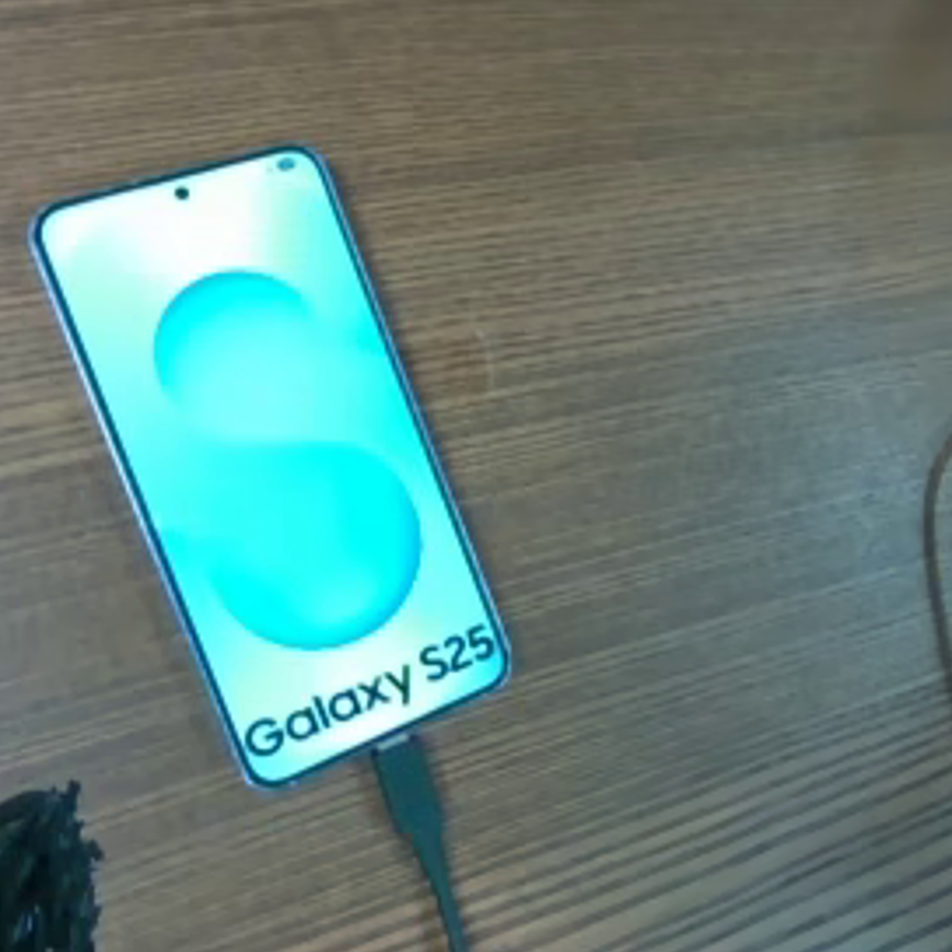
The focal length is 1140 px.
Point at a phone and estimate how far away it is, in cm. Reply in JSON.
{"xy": [204, 267], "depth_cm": 27.0}
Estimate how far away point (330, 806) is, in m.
0.278
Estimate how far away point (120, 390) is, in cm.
26.2
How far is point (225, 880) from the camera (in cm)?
26.7
